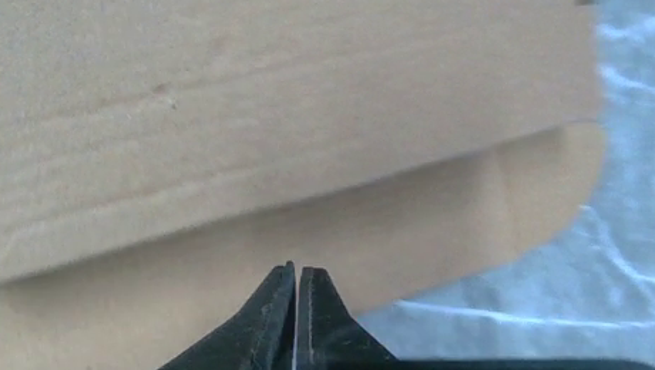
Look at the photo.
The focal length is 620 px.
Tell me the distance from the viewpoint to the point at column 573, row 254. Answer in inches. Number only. 9.6
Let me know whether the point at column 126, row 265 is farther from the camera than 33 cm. No.
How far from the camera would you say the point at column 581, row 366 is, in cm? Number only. 3.4
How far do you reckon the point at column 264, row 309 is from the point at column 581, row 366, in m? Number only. 0.082
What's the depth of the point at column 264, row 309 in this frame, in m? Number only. 0.111
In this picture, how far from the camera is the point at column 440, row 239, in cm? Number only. 22.2
